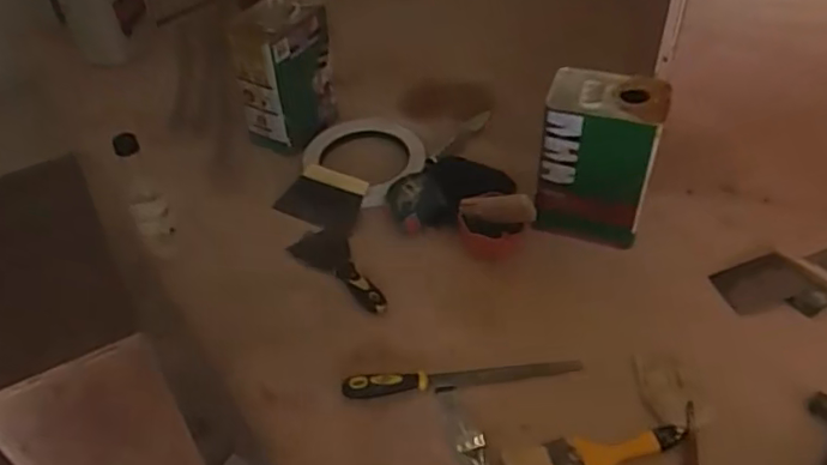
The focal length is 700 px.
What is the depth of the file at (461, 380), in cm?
88.8
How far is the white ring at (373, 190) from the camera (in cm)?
119.6
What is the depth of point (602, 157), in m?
0.951
